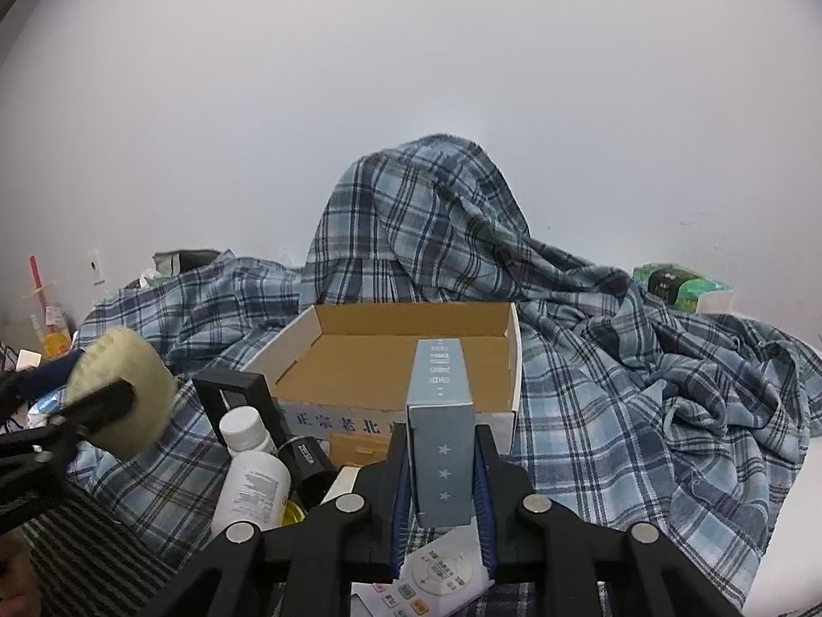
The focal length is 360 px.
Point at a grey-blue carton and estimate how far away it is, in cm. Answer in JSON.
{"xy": [441, 420], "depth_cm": 9.7}
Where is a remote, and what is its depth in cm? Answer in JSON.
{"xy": [420, 596], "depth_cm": 13.8}
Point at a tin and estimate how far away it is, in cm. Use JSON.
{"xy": [151, 403], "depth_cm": 14.6}
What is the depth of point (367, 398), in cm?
32.0
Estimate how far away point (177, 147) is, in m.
0.510
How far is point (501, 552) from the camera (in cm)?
6.4
